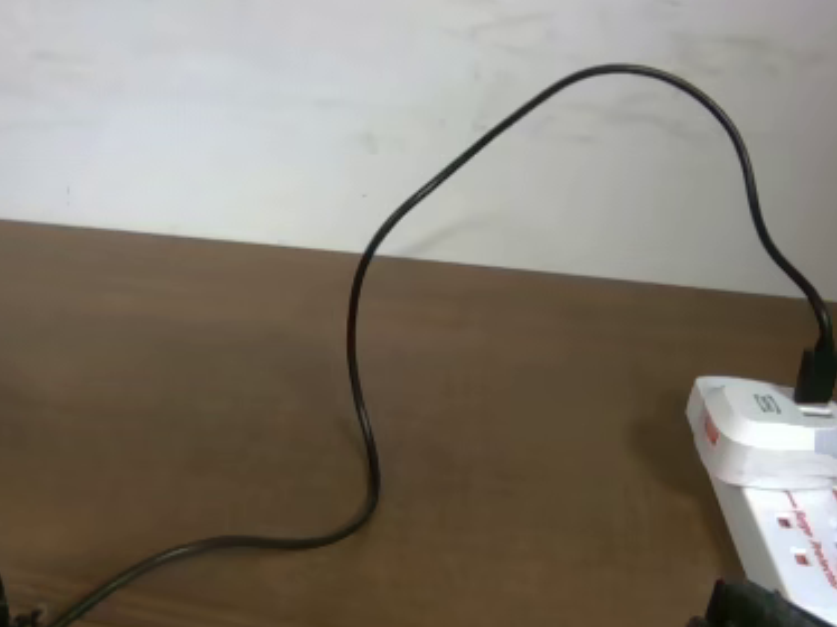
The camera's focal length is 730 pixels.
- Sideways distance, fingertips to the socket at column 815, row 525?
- 8.0 inches to the right.
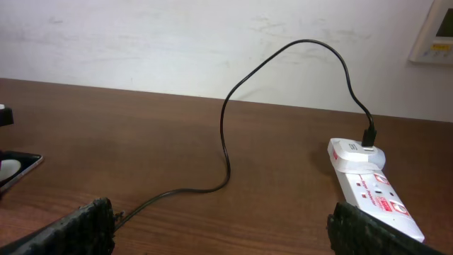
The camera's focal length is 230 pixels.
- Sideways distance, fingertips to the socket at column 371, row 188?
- 8.0 inches to the right.
